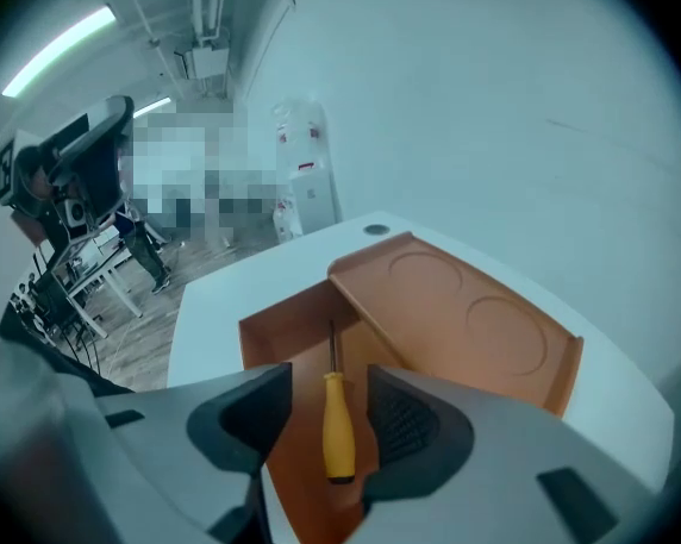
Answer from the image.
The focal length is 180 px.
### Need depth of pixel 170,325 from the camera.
1340 millimeters.

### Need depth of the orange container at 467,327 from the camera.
139 millimeters.

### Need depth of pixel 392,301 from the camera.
176 millimeters.

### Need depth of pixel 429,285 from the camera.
183 millimeters.

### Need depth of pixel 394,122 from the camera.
598 millimeters.

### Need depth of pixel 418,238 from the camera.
244 millimeters.

